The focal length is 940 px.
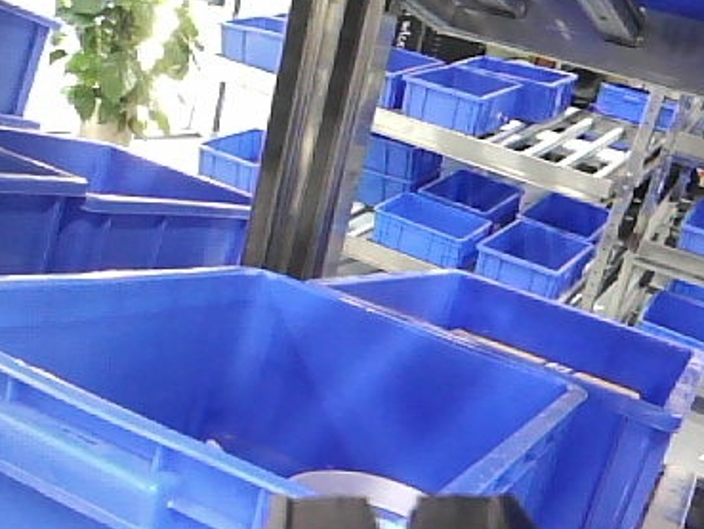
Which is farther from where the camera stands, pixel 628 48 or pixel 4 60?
pixel 4 60

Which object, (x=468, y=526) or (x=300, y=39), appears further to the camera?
(x=300, y=39)

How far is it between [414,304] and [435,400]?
0.328 meters

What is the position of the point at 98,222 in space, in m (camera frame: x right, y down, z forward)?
(-0.254, -0.041, 0.964)

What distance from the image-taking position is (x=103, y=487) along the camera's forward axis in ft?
1.330

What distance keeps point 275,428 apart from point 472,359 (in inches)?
7.47

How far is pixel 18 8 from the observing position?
1.397 m

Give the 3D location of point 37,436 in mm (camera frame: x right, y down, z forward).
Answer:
(-138, 76, 419)

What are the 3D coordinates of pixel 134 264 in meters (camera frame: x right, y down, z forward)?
(-0.238, 0.001, 1.049)

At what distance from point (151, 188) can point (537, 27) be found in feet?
1.969

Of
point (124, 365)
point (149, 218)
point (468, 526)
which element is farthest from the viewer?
point (149, 218)

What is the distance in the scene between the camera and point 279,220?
114.9 cm

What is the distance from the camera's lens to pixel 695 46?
105.2cm

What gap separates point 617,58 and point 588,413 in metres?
0.496

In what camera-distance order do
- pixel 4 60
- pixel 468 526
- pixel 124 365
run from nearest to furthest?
1. pixel 468 526
2. pixel 124 365
3. pixel 4 60

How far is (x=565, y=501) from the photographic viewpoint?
0.768m

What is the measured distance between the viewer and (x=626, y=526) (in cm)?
77.2

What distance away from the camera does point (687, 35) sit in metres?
1.052

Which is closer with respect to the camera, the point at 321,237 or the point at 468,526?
the point at 468,526

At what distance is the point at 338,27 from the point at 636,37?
0.334 m

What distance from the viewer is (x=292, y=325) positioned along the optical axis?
81.8cm

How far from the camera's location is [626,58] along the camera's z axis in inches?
42.48

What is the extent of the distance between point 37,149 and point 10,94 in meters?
0.208
